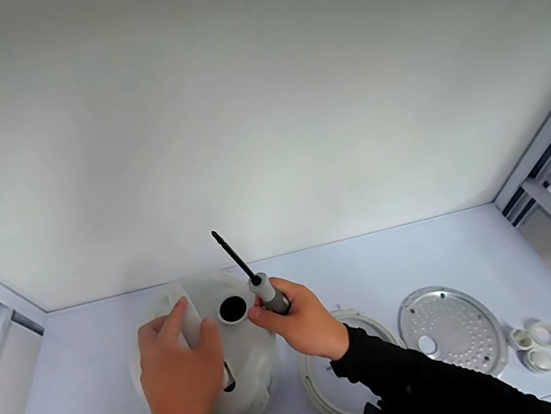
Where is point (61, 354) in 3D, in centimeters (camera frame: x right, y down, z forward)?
(-46.7, 32.2, 70.2)

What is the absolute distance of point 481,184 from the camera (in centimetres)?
81.2

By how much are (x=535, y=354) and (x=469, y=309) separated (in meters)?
0.12

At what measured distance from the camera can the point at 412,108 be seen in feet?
2.69

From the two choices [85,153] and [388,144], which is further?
[388,144]

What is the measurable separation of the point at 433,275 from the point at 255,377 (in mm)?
638

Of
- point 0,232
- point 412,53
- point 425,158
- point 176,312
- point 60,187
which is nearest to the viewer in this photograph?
point 176,312

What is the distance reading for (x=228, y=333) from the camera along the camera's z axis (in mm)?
446

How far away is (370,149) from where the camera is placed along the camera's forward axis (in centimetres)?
93.1

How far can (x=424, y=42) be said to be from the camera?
74.4 cm

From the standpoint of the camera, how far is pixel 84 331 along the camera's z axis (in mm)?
744

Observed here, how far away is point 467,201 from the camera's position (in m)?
0.85

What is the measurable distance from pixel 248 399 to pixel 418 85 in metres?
0.77

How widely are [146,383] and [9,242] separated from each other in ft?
1.48

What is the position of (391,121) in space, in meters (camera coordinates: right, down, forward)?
(0.315, -0.232, 0.868)

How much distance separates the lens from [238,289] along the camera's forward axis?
48.7cm

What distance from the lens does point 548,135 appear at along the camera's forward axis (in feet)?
2.21

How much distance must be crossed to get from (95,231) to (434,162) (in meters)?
0.85

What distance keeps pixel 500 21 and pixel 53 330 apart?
111.9 cm

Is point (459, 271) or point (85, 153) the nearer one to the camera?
point (85, 153)

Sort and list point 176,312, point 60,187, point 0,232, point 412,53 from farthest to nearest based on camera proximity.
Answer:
point 412,53, point 60,187, point 0,232, point 176,312

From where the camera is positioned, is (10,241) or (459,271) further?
(459,271)

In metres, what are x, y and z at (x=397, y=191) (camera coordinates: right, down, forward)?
(0.355, -0.045, 0.932)
